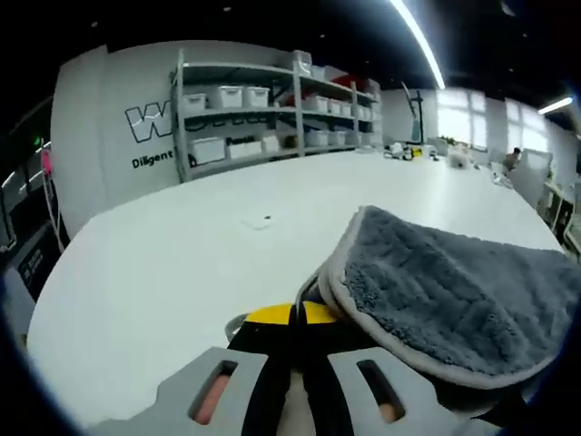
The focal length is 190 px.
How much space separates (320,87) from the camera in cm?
273.8

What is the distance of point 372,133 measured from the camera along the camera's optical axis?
416.8cm

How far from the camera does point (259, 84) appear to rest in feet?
7.752

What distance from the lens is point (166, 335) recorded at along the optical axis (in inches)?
4.18

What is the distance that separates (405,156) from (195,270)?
1102 millimetres

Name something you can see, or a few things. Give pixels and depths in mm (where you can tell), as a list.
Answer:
- grey towel (446, 292)
- white worktop (181, 263): 199 mm

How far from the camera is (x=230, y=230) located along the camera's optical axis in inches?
10.89

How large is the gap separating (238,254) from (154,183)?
235.6cm

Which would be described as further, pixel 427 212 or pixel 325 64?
pixel 325 64

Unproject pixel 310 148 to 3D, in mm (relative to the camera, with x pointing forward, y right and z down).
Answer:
(2666, 230, -990)

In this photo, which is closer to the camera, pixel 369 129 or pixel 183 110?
pixel 183 110

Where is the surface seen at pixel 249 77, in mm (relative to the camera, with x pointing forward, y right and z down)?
(2030, -599, -1855)

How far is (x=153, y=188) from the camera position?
186.9 cm

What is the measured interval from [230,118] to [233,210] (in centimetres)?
247.1

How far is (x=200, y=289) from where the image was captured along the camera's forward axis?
0.161m

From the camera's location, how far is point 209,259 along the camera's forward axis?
20.7 cm

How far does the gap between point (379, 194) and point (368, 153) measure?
37.37 inches

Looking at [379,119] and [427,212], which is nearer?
[427,212]
